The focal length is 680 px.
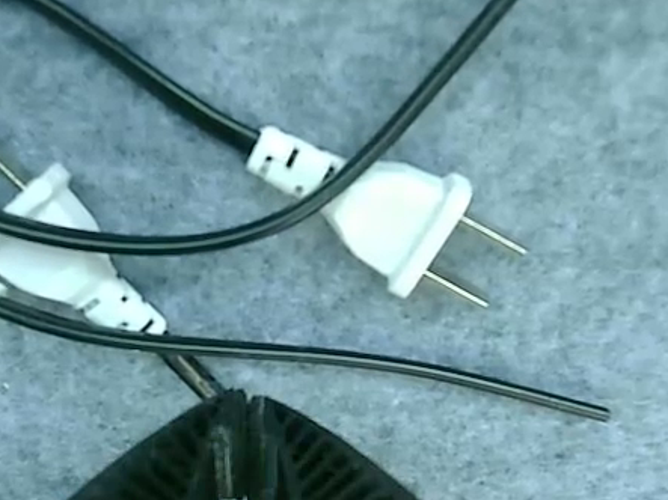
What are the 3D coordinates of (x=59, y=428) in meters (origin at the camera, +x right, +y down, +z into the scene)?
(-0.064, 0.042, 0.155)

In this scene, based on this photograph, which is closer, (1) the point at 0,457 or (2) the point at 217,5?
(2) the point at 217,5

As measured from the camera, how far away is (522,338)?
150 millimetres

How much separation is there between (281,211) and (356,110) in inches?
0.92

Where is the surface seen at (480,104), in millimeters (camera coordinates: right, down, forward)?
(27, -27, 129)

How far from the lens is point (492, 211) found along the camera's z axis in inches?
5.41

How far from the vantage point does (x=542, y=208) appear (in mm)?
138

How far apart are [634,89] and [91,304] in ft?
0.363

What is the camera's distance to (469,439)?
0.160 m

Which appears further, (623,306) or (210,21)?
(623,306)

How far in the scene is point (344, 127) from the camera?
13.0 centimetres

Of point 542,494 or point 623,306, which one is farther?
point 542,494

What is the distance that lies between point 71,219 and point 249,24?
49 millimetres

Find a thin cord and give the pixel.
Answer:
[404,368]

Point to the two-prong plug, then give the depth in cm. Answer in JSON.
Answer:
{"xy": [404, 222], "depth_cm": 12.7}

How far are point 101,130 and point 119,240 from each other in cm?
2.3

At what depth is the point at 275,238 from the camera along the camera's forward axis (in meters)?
0.138

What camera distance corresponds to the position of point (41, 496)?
163 millimetres

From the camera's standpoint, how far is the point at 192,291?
0.142m
